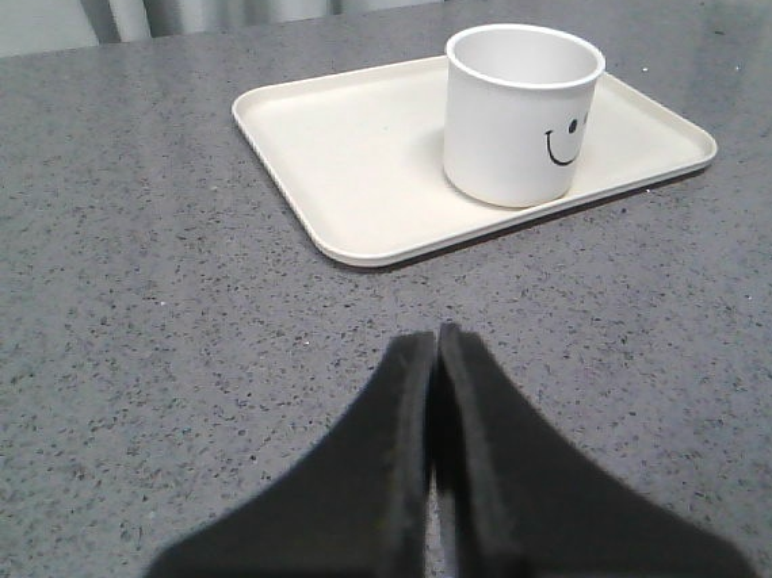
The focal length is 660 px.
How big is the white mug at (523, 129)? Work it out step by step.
Physical size ~ 12.0 cm
Endpoints: (521, 206), (526, 25)
Apparent size = sqrt((526 - 521)**2 + (206 - 25)**2) = 181 px
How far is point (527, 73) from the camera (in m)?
0.440
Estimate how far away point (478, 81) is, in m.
0.366
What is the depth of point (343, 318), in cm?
33.5
